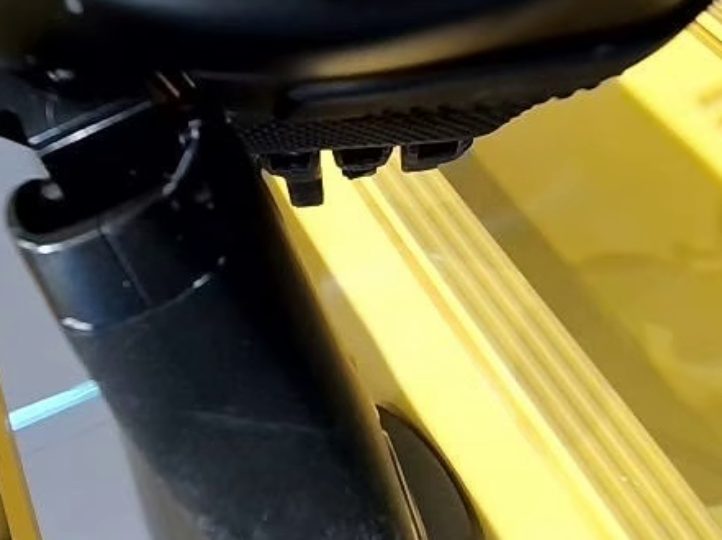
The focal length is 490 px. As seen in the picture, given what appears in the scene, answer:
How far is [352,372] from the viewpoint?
0.08 meters

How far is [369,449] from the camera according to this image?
0.08 metres

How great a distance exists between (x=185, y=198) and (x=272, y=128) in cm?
1.6

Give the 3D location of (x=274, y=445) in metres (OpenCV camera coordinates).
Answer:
(-0.013, 0.027, 0.075)

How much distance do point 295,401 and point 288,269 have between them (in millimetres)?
20

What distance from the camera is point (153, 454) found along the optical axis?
74mm

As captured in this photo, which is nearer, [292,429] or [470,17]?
[470,17]

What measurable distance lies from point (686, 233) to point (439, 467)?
396mm

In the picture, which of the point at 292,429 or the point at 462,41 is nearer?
the point at 462,41

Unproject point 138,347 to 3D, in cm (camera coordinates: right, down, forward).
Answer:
(-3.0, 1.0, 6.4)

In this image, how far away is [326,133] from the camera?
0.07 meters

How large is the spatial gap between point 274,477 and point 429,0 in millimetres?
68

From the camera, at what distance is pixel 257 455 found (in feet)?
0.24

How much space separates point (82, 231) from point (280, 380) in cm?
3.4

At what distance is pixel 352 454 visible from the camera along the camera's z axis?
0.262 ft

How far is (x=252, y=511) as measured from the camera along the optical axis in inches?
3.08

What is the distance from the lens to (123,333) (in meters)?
0.06

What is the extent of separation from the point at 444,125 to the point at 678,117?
0.57m

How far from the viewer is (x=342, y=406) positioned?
7.8 cm

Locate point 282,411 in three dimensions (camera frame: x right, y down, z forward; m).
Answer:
(-0.012, 0.021, 0.073)

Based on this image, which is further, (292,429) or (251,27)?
(292,429)
